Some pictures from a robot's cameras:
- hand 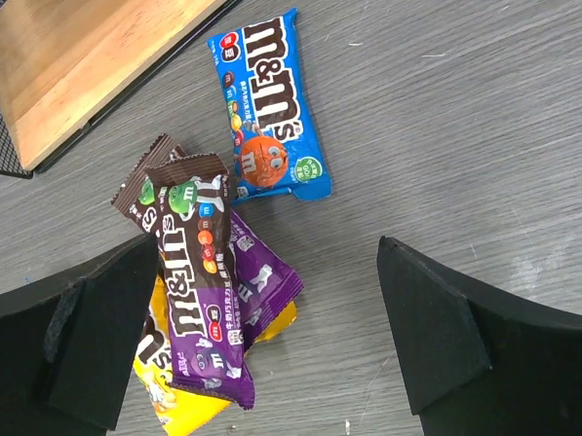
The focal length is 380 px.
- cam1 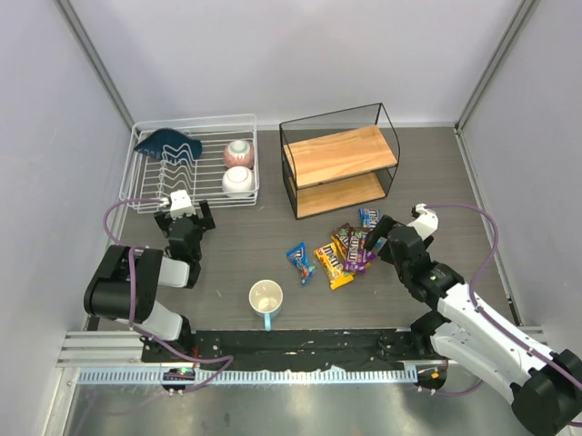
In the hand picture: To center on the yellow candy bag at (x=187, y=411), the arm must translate left.
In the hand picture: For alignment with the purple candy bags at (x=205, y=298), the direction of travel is left.
